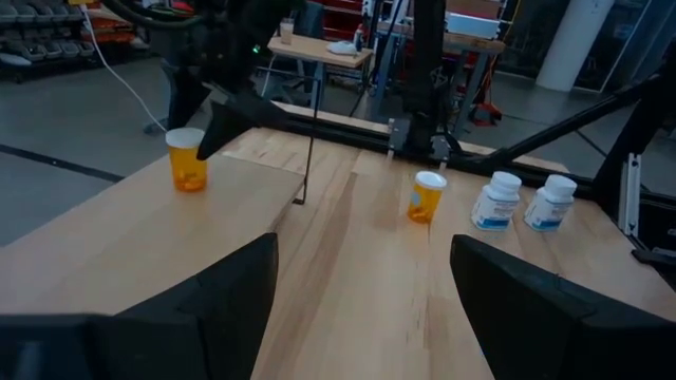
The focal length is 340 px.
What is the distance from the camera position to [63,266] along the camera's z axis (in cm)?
28.7

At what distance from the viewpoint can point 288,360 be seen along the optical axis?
0.967ft

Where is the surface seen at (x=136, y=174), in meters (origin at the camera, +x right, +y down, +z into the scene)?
(-0.253, -0.024, 0.422)

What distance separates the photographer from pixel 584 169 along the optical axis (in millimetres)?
2803

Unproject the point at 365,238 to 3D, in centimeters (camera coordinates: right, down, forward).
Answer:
(3.4, 6.0, 46.0)

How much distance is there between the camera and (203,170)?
0.412 meters

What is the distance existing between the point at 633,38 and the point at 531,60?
1.230 m

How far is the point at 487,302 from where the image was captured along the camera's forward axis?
3.40 inches

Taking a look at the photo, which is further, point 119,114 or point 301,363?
point 119,114

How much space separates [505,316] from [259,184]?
1.314 feet

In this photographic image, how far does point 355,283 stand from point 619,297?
345 millimetres

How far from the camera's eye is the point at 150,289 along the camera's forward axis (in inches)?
11.10

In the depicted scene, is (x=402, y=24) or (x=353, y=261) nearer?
(x=353, y=261)

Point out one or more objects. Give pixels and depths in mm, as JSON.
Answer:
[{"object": "orange medicine bottle", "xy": [187, 159], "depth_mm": 389}]

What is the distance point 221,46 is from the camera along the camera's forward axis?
33.1cm

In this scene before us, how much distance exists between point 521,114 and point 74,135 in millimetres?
4124

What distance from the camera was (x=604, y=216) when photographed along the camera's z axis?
0.619m

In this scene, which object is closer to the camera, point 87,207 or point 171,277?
point 171,277
